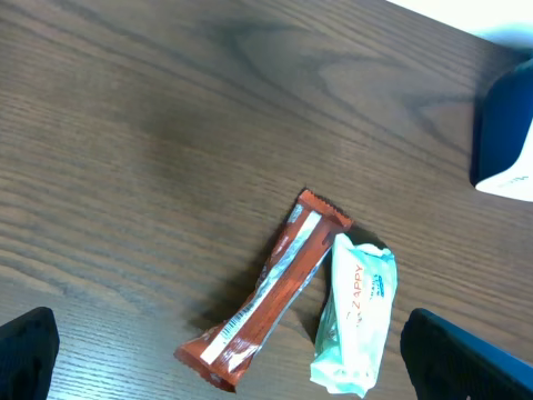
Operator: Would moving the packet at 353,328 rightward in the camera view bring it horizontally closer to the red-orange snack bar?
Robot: No.
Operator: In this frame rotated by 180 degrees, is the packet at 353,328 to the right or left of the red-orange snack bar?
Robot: Left.
